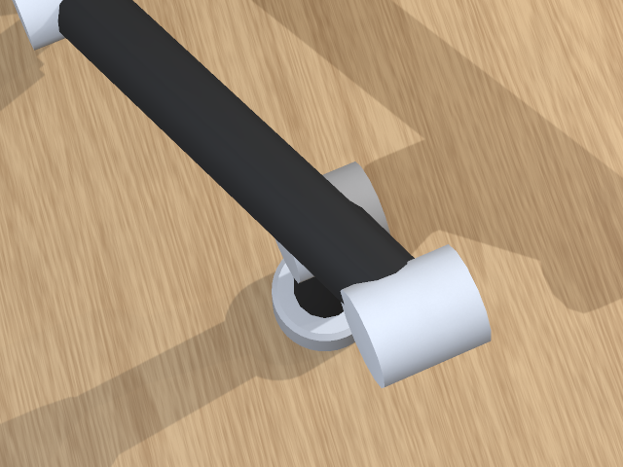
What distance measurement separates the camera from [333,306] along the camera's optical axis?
1158mm

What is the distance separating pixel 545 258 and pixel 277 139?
1.175ft

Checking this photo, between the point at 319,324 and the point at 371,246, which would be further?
the point at 319,324

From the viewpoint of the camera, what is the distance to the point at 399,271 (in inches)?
34.88

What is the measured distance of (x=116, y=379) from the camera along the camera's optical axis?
3.938ft

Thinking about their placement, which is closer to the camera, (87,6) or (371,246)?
(371,246)

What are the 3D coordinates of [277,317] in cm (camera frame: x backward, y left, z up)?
(-119.4, 2.4, -5.9)

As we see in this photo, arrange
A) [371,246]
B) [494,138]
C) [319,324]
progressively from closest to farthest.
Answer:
[371,246], [319,324], [494,138]

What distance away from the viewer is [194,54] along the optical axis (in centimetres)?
128.5

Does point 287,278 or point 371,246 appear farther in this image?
point 287,278

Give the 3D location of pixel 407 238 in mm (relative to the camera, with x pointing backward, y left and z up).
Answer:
(-1236, -70, -4)

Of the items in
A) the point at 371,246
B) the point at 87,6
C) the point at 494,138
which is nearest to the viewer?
the point at 371,246

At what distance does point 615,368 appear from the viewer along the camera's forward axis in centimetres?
120.3

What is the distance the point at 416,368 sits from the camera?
882mm

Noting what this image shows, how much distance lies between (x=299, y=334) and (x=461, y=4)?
0.986 ft

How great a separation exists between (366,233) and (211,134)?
0.11 metres

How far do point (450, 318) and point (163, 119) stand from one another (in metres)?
0.20

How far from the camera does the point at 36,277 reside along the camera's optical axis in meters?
1.23

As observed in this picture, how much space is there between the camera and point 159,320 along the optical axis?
1215 millimetres

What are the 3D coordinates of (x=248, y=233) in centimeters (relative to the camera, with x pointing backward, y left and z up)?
(-123.7, 4.6, 0.0)

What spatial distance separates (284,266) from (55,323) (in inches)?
6.73

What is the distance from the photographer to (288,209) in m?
0.91

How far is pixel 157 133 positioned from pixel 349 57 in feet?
0.52
